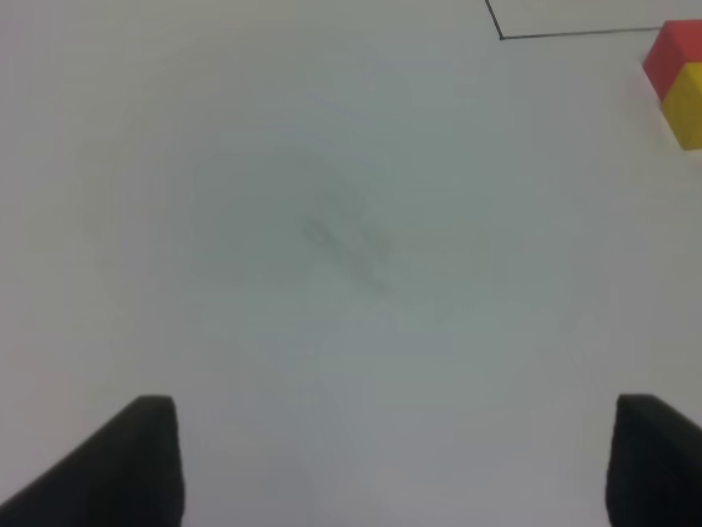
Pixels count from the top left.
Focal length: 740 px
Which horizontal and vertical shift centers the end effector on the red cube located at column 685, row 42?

right 17.8 centimeters, up 1.0 centimeters

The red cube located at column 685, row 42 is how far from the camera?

about 44.2 centimeters

